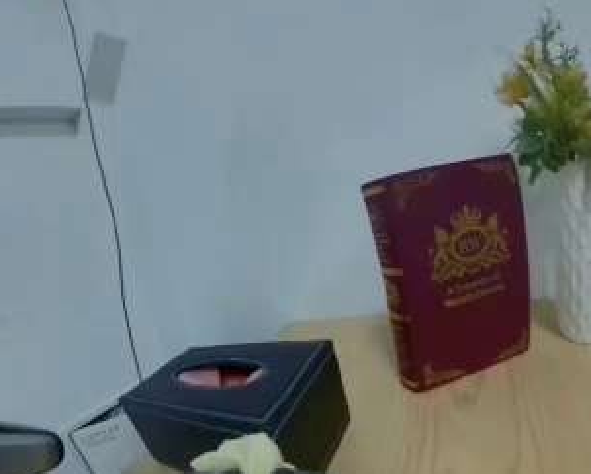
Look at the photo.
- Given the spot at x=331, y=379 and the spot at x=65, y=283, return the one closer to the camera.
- The spot at x=331, y=379.
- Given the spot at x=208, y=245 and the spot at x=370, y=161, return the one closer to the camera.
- The spot at x=370, y=161.
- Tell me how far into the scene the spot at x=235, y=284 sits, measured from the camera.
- 68.7cm.
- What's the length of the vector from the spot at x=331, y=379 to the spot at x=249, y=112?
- 54.5cm.
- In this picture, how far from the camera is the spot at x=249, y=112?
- 61.1cm.
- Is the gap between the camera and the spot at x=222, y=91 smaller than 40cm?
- No.
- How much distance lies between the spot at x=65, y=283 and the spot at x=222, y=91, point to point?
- 58.0cm.
